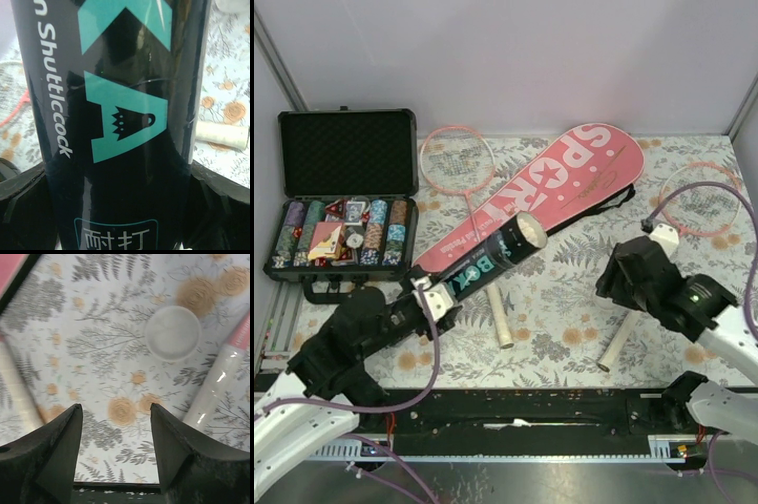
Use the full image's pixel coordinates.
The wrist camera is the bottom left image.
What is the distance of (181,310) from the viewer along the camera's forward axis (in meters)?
0.270

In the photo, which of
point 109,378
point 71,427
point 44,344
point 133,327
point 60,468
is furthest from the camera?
point 44,344

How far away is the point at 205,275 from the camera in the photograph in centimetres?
25.7

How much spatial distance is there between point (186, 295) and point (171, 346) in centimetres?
6.1

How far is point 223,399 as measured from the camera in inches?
10.70

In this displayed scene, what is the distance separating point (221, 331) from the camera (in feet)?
0.856

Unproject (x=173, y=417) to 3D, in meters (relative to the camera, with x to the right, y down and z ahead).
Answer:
(0.025, 0.020, 0.116)

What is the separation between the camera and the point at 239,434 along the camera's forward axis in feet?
0.893

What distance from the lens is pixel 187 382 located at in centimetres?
28.2

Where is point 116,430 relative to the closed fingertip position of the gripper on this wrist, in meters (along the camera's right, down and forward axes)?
(-0.007, 0.053, 0.173)

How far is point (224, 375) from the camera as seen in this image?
9.75 inches

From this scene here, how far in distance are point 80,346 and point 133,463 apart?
18.3 cm

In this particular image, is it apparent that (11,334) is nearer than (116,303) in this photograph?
No

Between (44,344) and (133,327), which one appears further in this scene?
(44,344)

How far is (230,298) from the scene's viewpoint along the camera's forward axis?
0.830 feet

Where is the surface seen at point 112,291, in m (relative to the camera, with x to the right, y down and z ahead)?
(-0.016, -0.113, 0.292)

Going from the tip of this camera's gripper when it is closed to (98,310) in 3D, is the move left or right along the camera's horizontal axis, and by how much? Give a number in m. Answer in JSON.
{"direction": "left", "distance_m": 0.030}

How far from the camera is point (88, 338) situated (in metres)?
0.313

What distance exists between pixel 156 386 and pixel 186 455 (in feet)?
0.734

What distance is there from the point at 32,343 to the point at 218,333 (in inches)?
10.36

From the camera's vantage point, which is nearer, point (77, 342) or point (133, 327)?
point (133, 327)

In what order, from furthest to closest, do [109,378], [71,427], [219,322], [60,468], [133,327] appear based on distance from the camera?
[109,378] > [133,327] > [219,322] > [71,427] > [60,468]

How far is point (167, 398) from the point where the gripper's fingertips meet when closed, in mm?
156

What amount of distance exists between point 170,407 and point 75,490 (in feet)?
0.698

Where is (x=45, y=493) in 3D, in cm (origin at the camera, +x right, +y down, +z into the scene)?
(-2.7, 3.9, 7.4)

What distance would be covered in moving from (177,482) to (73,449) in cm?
5.9

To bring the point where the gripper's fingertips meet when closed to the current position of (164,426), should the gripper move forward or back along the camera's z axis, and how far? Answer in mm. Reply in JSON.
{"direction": "back", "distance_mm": 45}
